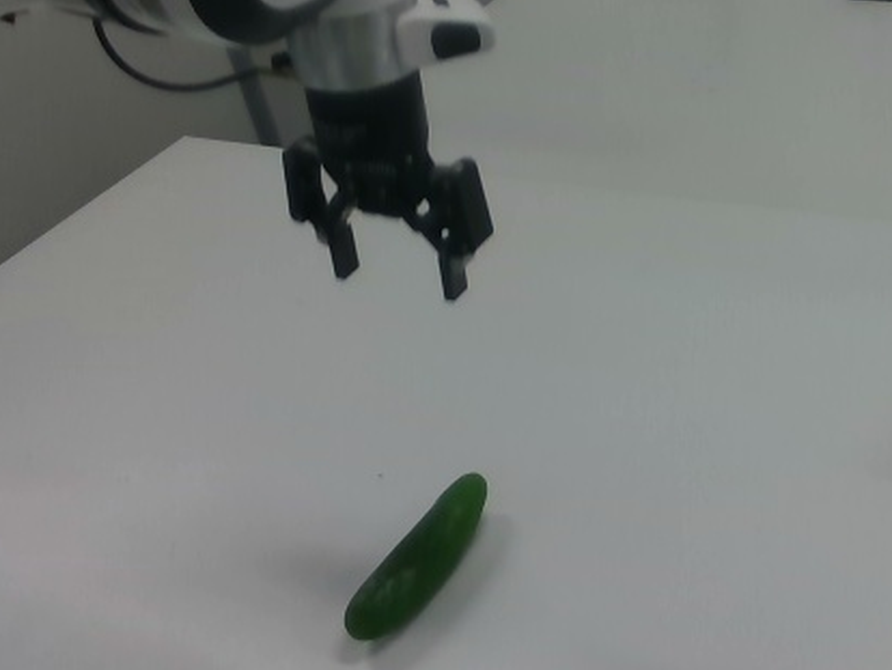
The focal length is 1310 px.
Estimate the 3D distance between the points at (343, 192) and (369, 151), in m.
0.059
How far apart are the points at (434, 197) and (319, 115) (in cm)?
10.1
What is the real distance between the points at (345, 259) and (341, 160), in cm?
11.8
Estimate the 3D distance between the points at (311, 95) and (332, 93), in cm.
1.4
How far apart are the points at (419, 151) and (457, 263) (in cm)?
8.3
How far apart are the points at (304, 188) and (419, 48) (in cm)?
15.6
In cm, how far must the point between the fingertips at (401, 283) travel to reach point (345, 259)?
4.6
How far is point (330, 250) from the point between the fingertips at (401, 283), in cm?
5.6
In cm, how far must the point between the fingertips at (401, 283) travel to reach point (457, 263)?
6.4
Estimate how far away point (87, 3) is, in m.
0.750
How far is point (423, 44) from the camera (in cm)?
81.9
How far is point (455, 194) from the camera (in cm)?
85.3
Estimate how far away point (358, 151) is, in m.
0.839
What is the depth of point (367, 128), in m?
0.831
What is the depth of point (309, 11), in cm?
73.7
